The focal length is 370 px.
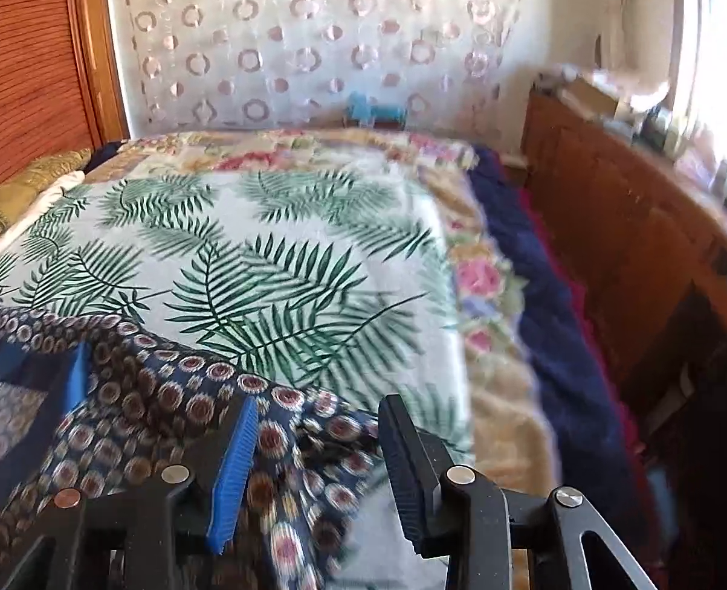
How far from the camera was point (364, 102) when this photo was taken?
1.852 meters

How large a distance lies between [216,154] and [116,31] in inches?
58.32

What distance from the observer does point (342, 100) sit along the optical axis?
1.875 metres

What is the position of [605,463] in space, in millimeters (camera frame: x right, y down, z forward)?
(355, 230, 413)

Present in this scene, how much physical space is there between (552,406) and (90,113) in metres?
1.605

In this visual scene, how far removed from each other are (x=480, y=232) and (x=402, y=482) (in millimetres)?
822

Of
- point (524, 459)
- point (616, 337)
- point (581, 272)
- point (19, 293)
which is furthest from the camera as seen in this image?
point (581, 272)

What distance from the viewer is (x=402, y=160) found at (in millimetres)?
1156

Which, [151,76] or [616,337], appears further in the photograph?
[151,76]

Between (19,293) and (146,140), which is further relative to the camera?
(146,140)

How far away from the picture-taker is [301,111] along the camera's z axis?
1.906 meters

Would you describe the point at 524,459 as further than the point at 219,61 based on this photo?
No

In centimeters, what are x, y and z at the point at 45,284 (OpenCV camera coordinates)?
(-29.2, -1.4, 25.5)

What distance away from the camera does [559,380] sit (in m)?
0.523

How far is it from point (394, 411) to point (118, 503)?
7.7cm

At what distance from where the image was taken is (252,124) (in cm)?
194.3

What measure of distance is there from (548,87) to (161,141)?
6.265 ft

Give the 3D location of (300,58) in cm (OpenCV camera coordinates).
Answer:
(-30.2, -128.1, 171.5)

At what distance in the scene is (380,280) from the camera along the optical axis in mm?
267

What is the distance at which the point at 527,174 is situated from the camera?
1927mm

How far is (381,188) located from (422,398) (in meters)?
0.256

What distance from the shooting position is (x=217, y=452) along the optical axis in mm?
78

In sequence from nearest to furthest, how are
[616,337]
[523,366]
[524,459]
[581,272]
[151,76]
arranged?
[524,459] → [523,366] → [616,337] → [581,272] → [151,76]
